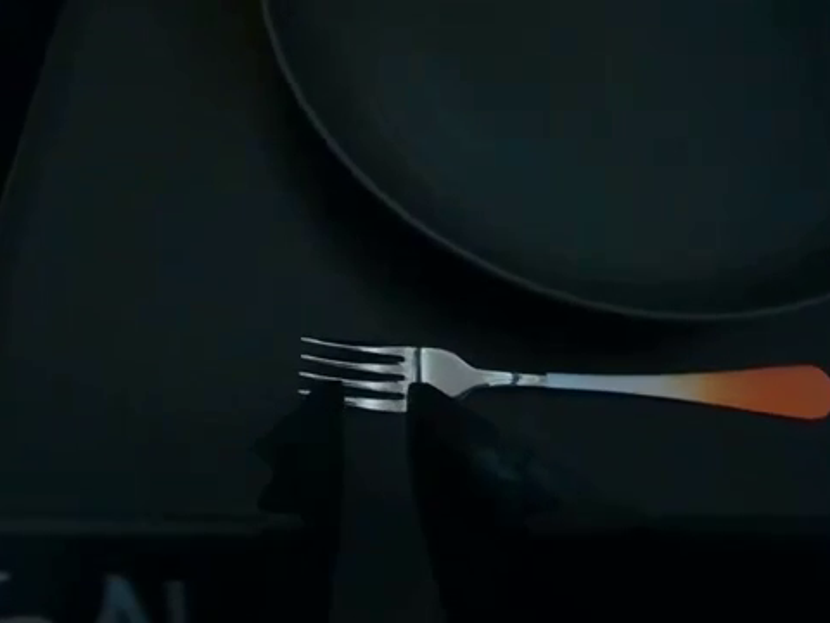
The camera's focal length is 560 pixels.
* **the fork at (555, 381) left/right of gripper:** Right
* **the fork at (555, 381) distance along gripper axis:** 7.1 centimetres
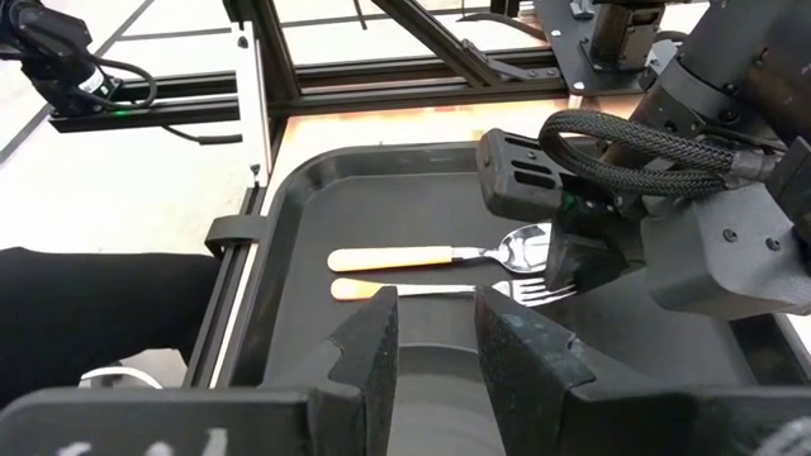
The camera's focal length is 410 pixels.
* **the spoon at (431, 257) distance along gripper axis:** 19.2 centimetres
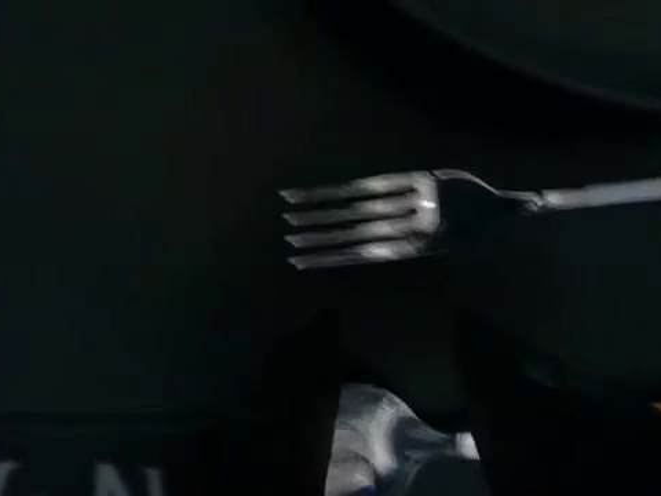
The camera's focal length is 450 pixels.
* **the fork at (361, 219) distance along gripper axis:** 1.8 centimetres
